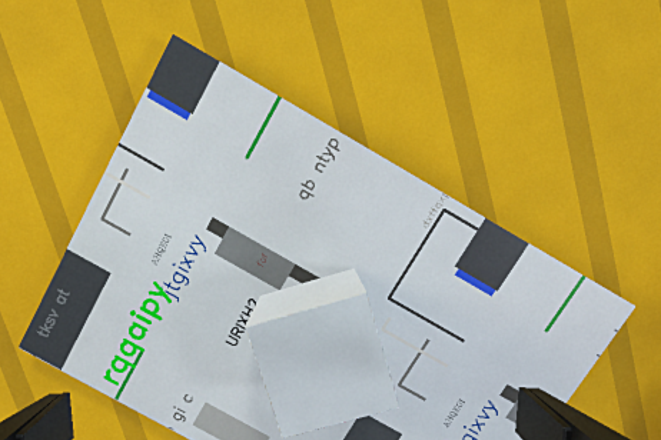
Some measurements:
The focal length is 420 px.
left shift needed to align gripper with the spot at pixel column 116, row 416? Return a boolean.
true
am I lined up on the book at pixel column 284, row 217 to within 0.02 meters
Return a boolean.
false
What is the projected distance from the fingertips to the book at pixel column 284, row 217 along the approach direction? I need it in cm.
7.4 centimeters
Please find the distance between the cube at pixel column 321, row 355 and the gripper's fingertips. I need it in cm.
3.4 centimeters
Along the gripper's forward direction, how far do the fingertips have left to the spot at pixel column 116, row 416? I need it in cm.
8.8 centimeters
